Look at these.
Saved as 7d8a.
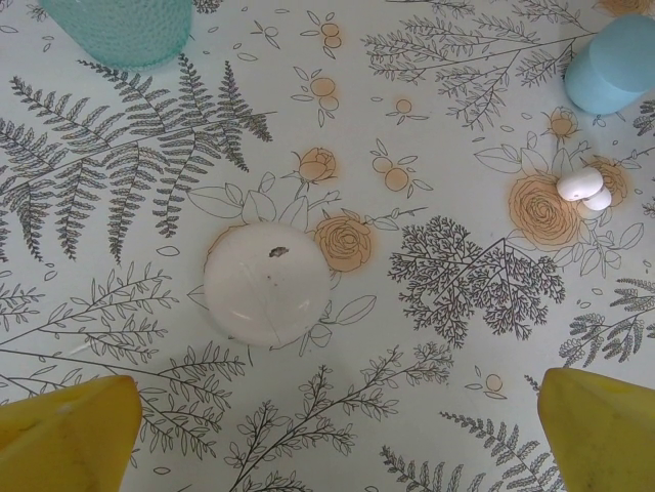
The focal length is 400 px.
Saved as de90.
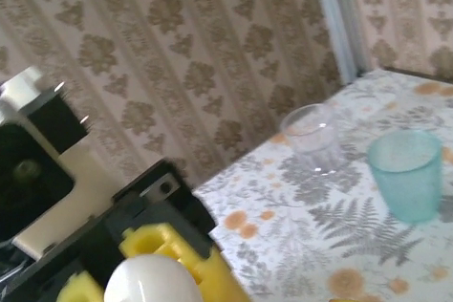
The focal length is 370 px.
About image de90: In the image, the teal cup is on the right.
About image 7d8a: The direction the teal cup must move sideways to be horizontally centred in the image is right.
